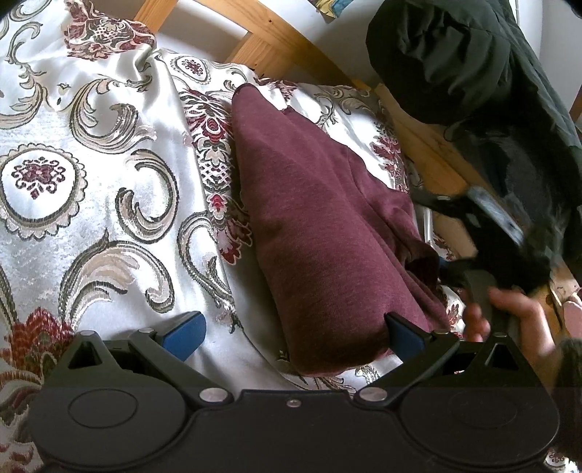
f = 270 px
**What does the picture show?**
A gripper with blue fingertips is at a maroon cloth item on white patterned fabric, with wooden beams, a dark jacket and a person's hand holding a black object nearby.

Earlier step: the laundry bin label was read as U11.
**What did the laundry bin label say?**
U11

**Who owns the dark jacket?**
Can't tell from the photo

**How much distance lies between pixel (347, 320) and the patterned white bedspread at pixel (108, 181), point to point?**
15.9 centimeters

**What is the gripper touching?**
A maroon cloth item

